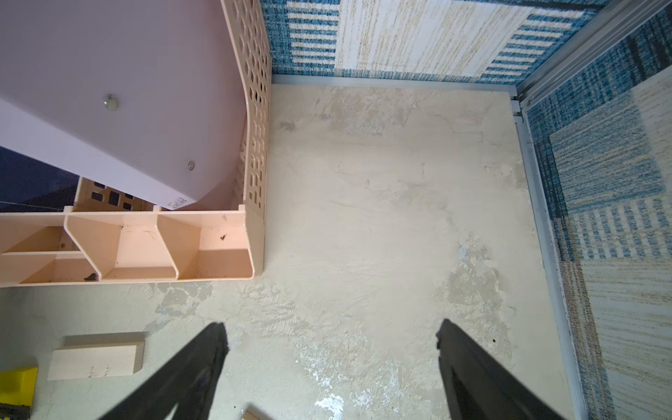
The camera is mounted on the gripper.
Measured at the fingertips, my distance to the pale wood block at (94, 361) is 0.334 m.
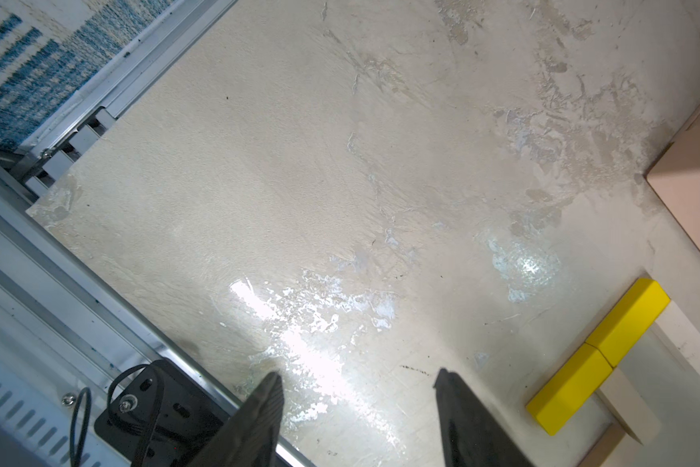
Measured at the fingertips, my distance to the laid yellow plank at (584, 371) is 0.288 m.
